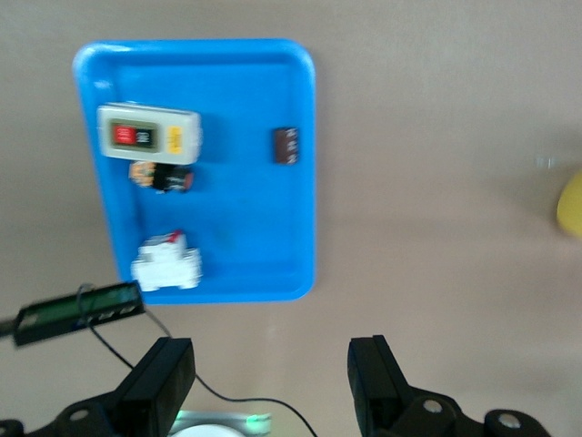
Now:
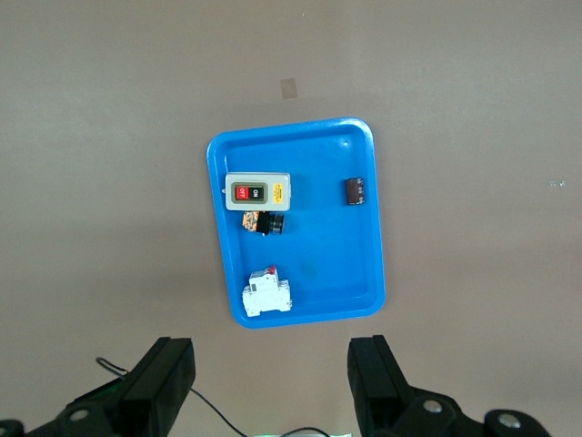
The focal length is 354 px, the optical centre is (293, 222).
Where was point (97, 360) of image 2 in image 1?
out of view
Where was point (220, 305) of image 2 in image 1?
[112, 271]
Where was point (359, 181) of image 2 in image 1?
[292, 133]
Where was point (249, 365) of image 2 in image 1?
[150, 340]
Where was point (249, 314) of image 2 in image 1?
[143, 288]
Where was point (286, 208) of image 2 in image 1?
[188, 160]
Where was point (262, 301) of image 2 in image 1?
[159, 275]
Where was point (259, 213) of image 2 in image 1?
[153, 164]
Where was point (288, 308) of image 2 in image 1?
[193, 285]
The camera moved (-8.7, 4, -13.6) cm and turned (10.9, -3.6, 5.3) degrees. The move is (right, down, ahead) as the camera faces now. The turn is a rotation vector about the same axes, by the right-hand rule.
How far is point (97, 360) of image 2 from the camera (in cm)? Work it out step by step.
Same point in image 1: out of view, so can't triangulate
Estimated depth ≈ 65.3 cm
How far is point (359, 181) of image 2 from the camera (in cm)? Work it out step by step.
Same point in image 1: (292, 133)
Lens distortion: small
With the camera's turn undone = (292, 133) rotated by (-10.9, 3.6, -5.3) degrees = (309, 201)
Parallax in x = 309 - 359 = -50 px
Pixels from centre = 309 - 293 = 16 px
Depth = (focal length · move right - pixels from centre · move ahead) / parallax = (354 · (-8.7) - 16 · (-13.6)) / (-50) = (-3079.8 - (-217.6)) / (-50) = -2862.2 / (-50) = 57.2 cm
